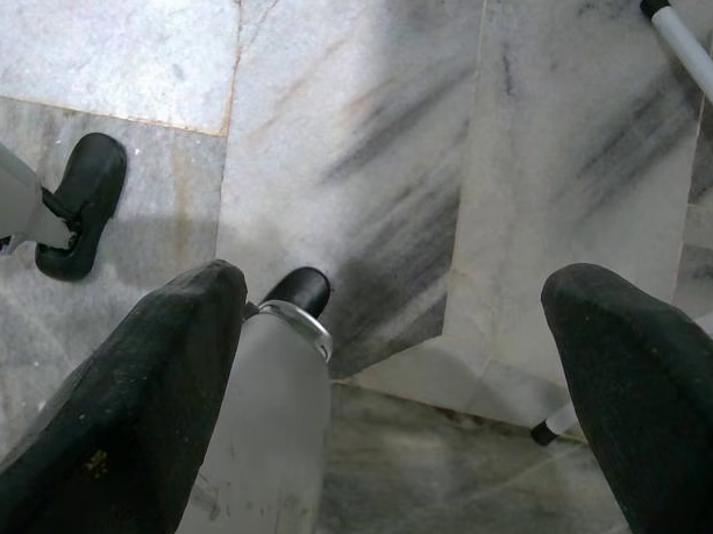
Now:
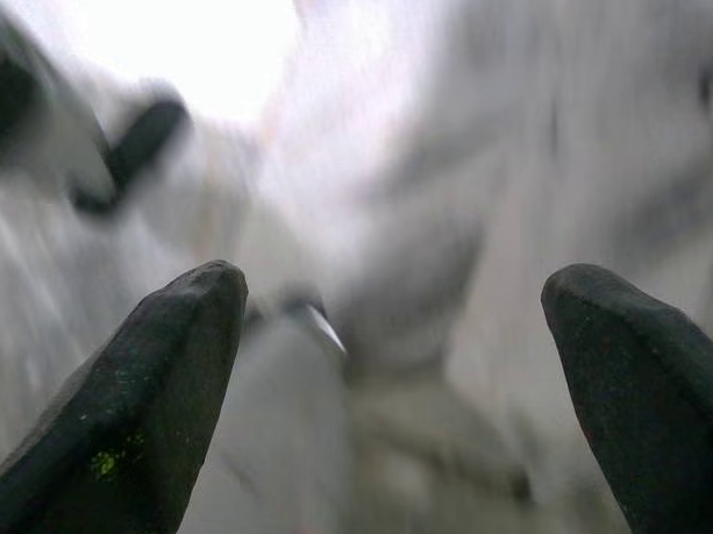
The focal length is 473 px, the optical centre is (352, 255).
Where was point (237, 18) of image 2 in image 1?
[174, 14]
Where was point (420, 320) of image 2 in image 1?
[408, 287]
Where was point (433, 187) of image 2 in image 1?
[398, 152]
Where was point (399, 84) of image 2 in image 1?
[347, 54]
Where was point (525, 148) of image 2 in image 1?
[483, 98]
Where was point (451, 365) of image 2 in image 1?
[447, 328]
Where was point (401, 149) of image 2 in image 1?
[360, 119]
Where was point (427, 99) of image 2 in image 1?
[378, 65]
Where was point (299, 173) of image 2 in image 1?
[262, 160]
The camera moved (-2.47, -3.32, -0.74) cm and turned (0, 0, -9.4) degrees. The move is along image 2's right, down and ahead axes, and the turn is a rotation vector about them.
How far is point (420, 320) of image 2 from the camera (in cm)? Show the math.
In image 1: (408, 287)
Lens distortion: small
Corrected for the turn = (408, 287) rotated by (0, 0, 9.4) degrees = (402, 296)
Parallax in y = 296 - 320 = -24 px
Pixels from centre = 296 - 255 = 41 px
Depth = (focal length * move down - pixels from centre * move ahead) / parallax = (473 * (-3.32) - 41 * (-0.74)) / (-24) = (-1570.36 - (-30.34)) / (-24) = -1540.02 / (-24) = 64.2 cm
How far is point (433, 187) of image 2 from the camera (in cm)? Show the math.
In image 1: (398, 152)
Lens distortion: small
Corrected for the turn = (398, 152) rotated by (0, 0, 9.4) degrees = (414, 161)
Parallax in y = 161 - 187 = -26 px
Pixels from centre = 161 - 255 = -94 px
Depth = (focal length * move down - pixels from centre * move ahead) / parallax = (473 * (-3.32) - (-94) * (-0.74)) / (-26) = (-1570.36 - 69.56) / (-26) = -1639.92 / (-26) = 63.1 cm
